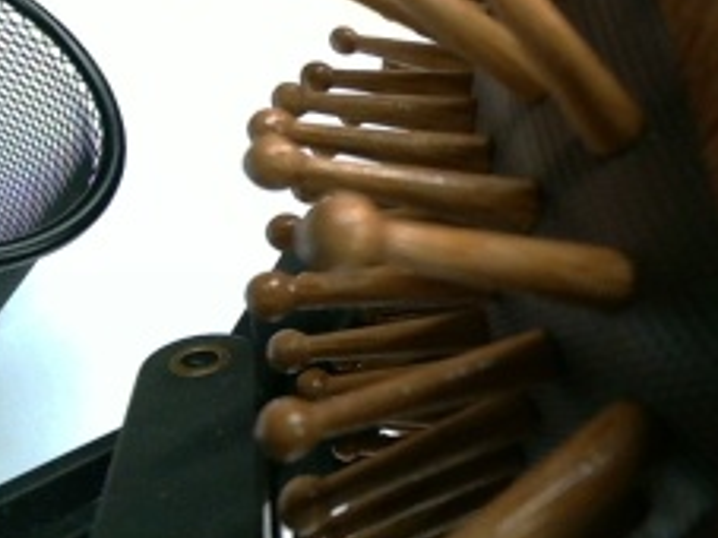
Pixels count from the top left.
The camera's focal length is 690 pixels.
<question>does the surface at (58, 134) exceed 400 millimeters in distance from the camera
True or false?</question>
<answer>false</answer>
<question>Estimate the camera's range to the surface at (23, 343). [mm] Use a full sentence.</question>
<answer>From the viewpoint of this photo, the surface at (23, 343) is 254 millimeters away.</answer>
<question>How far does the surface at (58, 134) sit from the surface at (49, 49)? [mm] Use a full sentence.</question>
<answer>distance from the surface at (49, 49) to the surface at (58, 134) is roughly 22 millimeters</answer>
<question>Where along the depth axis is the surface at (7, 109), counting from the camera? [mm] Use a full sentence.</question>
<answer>Seen from the camera, the surface at (7, 109) lies at a depth of 210 millimeters.</answer>
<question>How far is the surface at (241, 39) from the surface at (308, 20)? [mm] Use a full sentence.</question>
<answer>distance from the surface at (241, 39) to the surface at (308, 20) is roughly 71 millimeters</answer>
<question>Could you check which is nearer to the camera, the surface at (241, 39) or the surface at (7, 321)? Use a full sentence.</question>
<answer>Of the surface at (241, 39) and the surface at (7, 321), the shallower in depth is the surface at (7, 321).</answer>
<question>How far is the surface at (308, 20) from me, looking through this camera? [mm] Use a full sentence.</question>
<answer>The distance between the lens and the surface at (308, 20) is 458 millimeters.</answer>
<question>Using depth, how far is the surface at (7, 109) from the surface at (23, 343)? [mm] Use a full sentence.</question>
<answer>The 3D distance between the surface at (7, 109) and the surface at (23, 343) comes to 84 millimeters.</answer>
